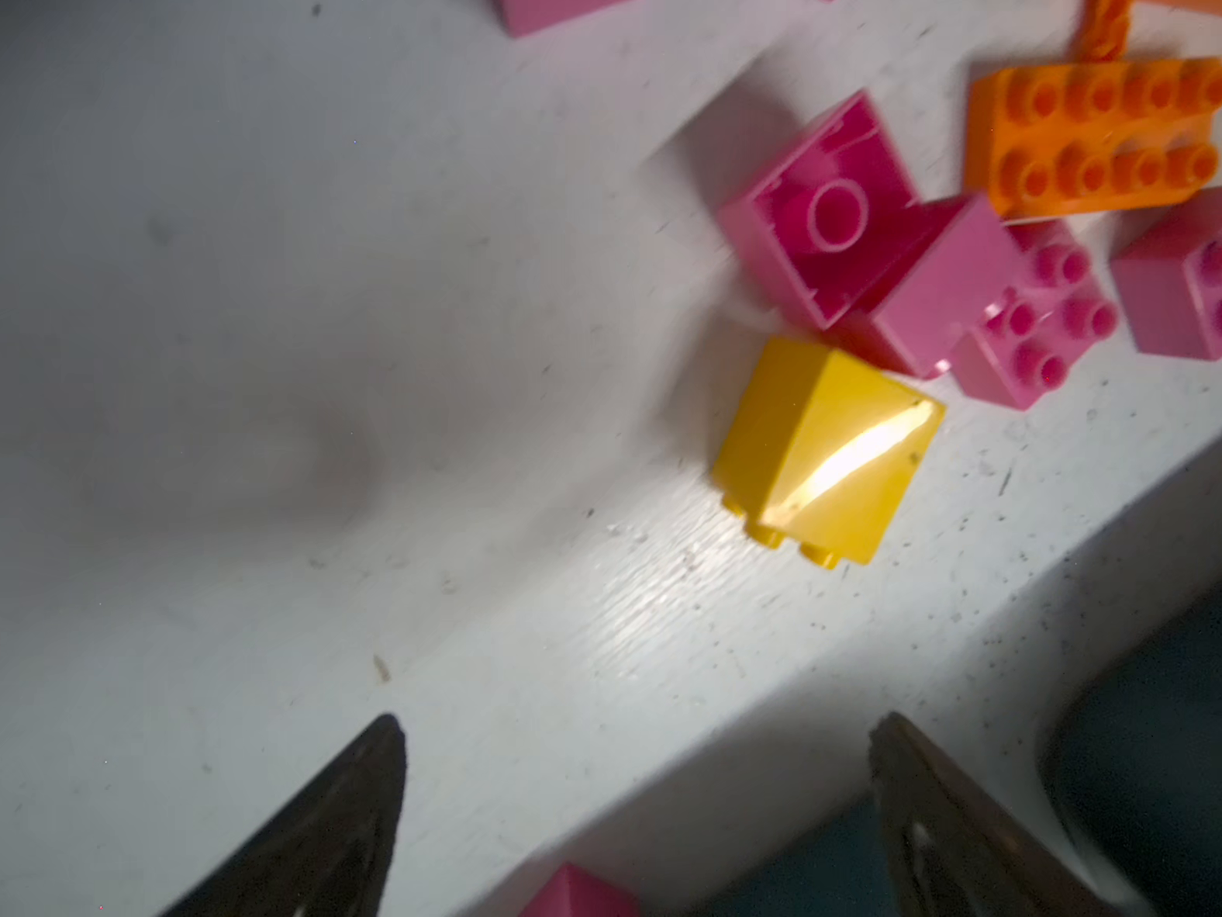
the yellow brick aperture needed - 4.3 cm
